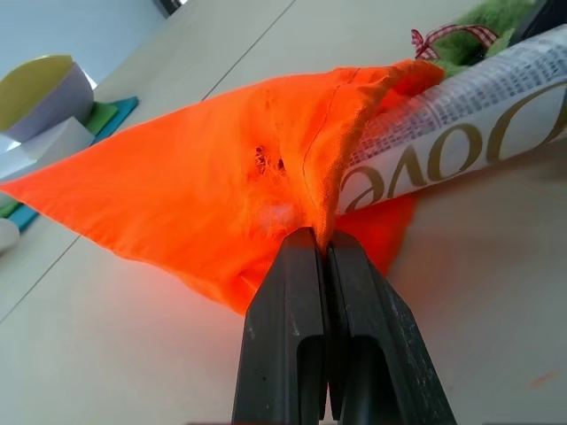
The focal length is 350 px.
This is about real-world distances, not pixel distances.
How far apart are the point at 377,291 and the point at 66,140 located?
0.407m

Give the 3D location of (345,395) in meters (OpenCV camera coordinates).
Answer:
(0.012, 0.034, 0.066)

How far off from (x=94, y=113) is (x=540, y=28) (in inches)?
18.82

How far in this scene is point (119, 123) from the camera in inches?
15.89

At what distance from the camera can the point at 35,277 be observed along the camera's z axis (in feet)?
0.885

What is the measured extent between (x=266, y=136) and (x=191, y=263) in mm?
62

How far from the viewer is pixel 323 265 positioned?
82 millimetres

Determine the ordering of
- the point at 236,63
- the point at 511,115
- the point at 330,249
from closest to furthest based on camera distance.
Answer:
the point at 330,249 < the point at 511,115 < the point at 236,63

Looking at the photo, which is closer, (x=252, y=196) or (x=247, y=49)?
(x=252, y=196)

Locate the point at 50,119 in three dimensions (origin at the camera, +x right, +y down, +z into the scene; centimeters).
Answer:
(-27.1, -11.5, 40.8)

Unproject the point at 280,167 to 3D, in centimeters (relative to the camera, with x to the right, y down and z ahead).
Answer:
(0.0, -1.7, 12.3)

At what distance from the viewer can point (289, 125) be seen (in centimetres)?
11.5

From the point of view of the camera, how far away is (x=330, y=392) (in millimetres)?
69

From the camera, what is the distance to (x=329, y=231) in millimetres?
92

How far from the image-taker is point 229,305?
0.470 ft

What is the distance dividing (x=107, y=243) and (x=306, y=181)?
113 millimetres

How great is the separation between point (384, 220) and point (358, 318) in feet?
0.261

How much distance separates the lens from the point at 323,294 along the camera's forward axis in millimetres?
69

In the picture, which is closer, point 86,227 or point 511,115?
point 511,115

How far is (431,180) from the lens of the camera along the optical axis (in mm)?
123

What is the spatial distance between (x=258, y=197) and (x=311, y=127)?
0.112ft

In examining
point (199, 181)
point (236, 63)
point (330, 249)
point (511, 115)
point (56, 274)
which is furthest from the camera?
point (236, 63)

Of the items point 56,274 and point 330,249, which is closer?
point 330,249
